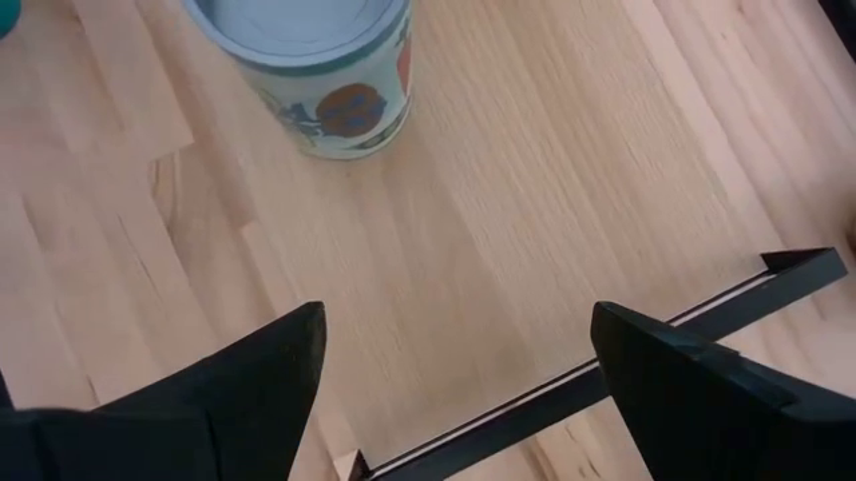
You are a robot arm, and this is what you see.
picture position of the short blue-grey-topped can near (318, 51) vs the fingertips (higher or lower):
higher
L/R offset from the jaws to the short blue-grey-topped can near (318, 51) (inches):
left: 1.5
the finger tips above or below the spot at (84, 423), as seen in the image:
above
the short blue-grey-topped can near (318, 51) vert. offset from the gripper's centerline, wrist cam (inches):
up: 2.5
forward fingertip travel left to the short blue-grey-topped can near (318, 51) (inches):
1.1
